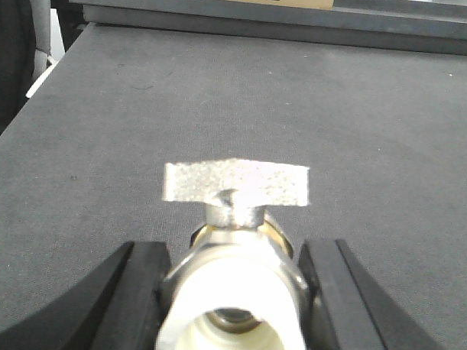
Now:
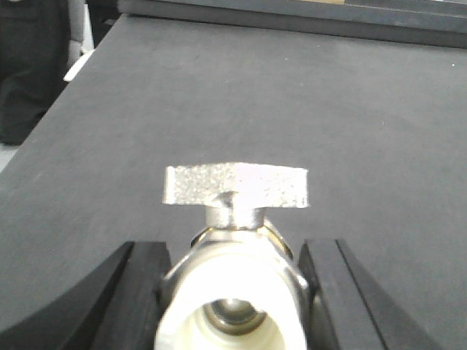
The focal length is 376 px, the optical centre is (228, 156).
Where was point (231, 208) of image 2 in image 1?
moved
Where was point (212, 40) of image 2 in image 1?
[189, 52]
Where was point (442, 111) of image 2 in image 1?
[443, 131]
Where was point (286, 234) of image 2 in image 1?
hidden
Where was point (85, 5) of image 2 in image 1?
[53, 10]
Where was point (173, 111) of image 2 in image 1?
[141, 142]
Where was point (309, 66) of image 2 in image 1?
[296, 81]
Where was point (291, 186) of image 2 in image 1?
moved
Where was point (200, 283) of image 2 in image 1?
moved
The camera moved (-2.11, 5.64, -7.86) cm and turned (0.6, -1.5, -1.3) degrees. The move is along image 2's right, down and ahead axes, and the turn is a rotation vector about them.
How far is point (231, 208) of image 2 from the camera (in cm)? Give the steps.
In image 1: it moved, so can't triangulate
Depth by eye ~ 10.5 cm
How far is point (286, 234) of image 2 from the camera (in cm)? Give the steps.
In image 1: hidden, so can't triangulate
Depth by eye ~ 43.1 cm
